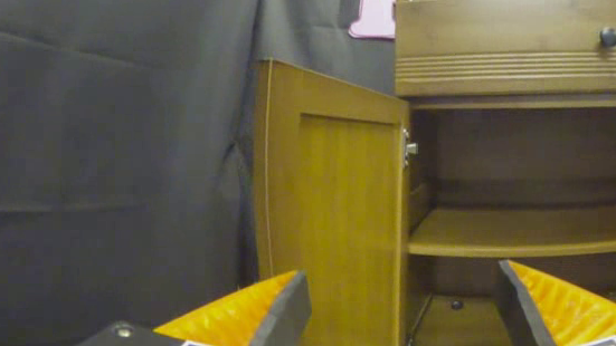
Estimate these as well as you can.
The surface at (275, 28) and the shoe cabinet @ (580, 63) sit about 1.035 m from each other.
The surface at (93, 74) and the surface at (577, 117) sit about 1.210 m from each other.
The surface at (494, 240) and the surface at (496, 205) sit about 0.266 m from each other.
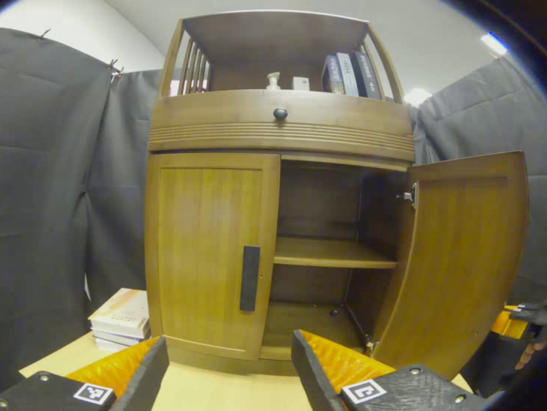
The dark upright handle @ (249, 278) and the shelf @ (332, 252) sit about 0.228 m from each other.
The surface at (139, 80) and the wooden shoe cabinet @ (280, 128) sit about 1.164 m from each other.
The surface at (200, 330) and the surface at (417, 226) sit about 0.553 m from each other.
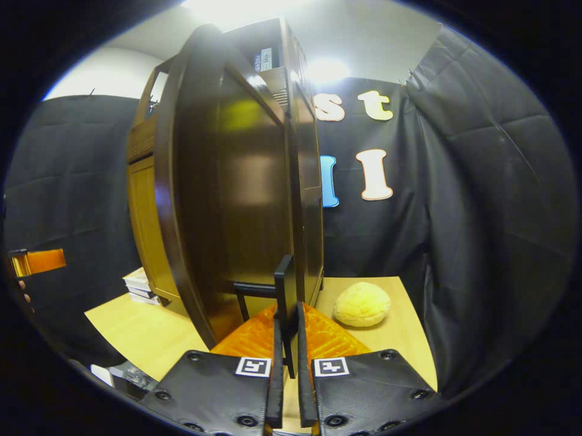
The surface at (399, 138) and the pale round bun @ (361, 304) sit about 0.948 m from each other.
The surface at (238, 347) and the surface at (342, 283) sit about 0.751 m from each other.
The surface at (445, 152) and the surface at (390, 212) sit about 0.467 m from each other.
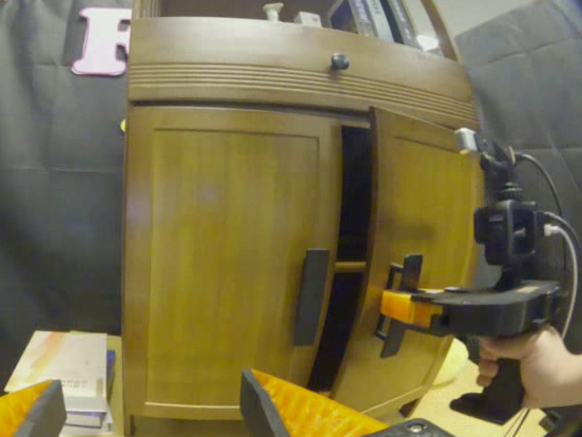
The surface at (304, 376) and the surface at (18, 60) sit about 1.282 m from each other.
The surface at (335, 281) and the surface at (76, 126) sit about 0.884 m from each other.
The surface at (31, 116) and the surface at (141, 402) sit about 0.964 m from each other.
